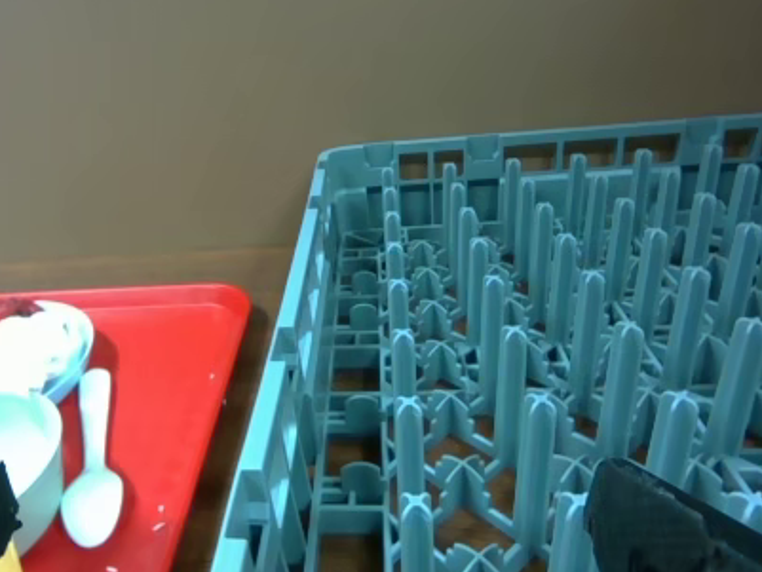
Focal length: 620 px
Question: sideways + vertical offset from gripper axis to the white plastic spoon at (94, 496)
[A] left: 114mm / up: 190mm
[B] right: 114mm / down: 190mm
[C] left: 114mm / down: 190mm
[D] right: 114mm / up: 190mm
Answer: [C]

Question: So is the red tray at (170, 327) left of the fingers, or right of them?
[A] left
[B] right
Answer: [A]

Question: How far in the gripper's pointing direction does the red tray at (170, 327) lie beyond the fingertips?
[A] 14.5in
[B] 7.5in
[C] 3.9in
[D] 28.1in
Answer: [A]

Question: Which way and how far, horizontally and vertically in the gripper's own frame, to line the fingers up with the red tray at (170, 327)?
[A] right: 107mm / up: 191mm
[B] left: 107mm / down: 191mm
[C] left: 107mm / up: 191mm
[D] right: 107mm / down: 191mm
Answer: [B]

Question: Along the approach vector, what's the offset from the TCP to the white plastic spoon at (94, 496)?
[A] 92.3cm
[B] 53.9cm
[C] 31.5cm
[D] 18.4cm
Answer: [D]

